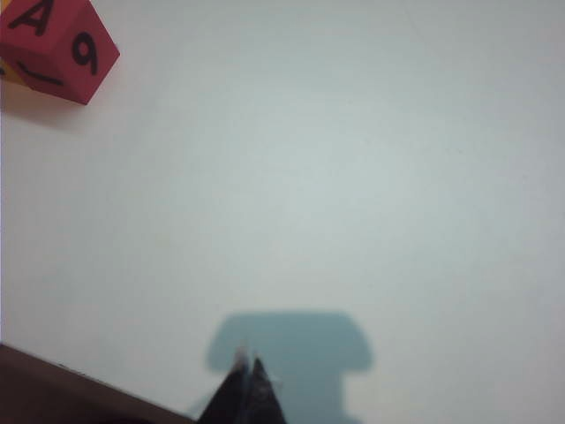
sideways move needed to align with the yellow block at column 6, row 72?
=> Roughly 20.0 cm to the left for the yellow block at column 6, row 72.
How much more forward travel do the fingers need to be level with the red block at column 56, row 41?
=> Approx. 20.5 cm.
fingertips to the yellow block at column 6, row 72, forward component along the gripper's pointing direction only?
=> 23.4 cm in the pointing direction.
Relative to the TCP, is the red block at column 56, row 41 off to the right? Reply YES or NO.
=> NO
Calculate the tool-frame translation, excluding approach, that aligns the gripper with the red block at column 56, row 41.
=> The sideways and vertical offset from the gripper's axis to the red block at column 56, row 41 is 14.0 cm to the left and 4.0 cm up.
